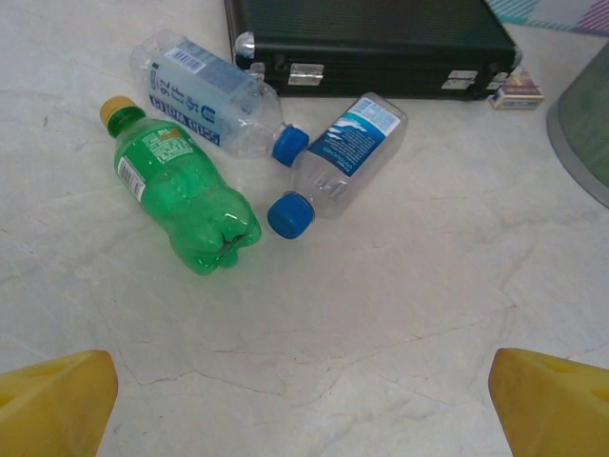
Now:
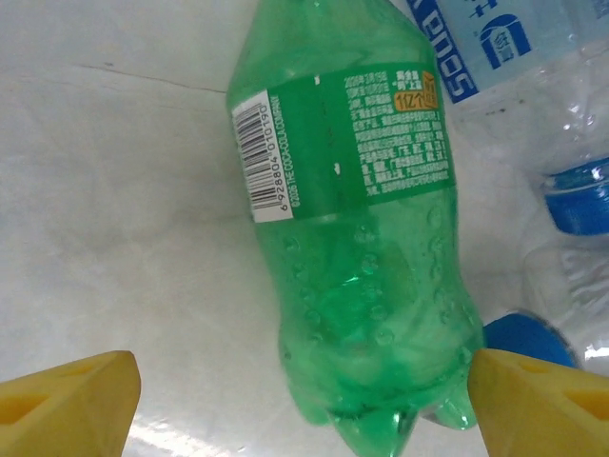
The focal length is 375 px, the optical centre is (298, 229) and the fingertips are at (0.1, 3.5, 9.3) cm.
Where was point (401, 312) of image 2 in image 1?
[192, 190]
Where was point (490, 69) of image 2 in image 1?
[212, 124]
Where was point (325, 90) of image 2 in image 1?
[137, 145]
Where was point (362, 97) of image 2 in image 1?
[149, 141]
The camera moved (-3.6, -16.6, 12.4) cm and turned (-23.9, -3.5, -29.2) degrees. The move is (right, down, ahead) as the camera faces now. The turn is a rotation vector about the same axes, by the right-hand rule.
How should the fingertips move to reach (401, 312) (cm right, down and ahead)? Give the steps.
Match in image 1: (192, 190)
Lens distortion: small
Corrected for the turn = (192, 190) rotated by (23.9, 3.5, 29.2) degrees = (281, -29)
Parallax in y = -29 - 312 = -341 px
Pixels from centre = -29 - 229 = -258 px
Depth = (focal length * move down - pixels from centre * move ahead) / parallax = (375 * (-16.6) - (-258) * 12.4) / (-341) = (-6225 - (-3199.2)) / (-341) = -3025.8 / (-341) = 8.9 cm
Right of the camera = (x - centre x) * depth / focal length = (401 - 298) * 8.9 / 375 = 2.4 cm
Down from the camera = (y - centre y) * depth / focal length = (312 - 229) * 8.9 / 375 = 2.0 cm
From the fingertips = (right, down, depth) - fingertips = (2.4, 2.0, 8.9) - (0.1, 3.5, 9.3) = (2.3, -1.5, -0.4) cm
If I closed now, would that point be between the fingertips? maybe
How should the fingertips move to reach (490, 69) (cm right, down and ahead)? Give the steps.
Match in image 1: (212, 124)
Lens distortion: small
Corrected for the turn = (212, 124) rotated by (23.9, 3.5, 29.2) degrees = (340, -105)
Parallax in y = -105 - 69 = -174 px
Pixels from centre = -105 - 229 = -334 px
Depth = (focal length * move down - pixels from centre * move ahead) / parallax = (375 * (-16.6) - (-334) * 12.4) / (-174) = (-6225 - (-4141.6)) / (-174) = -2083.4 / (-174) = 12.0 cm
Right of the camera = (x - centre x) * depth / focal length = (490 - 298) * 12.0 / 375 = 6.1 cm
Down from the camera = (y - centre y) * depth / focal length = (69 - 229) * 12.0 / 375 = -5.1 cm
From the fingertips = (right, down, depth) - fingertips = (6.1, -5.1, 12.0) - (0.1, 3.5, 9.3) = (6.0, -8.6, 2.7) cm
If I closed now, would that point be between the fingertips? no
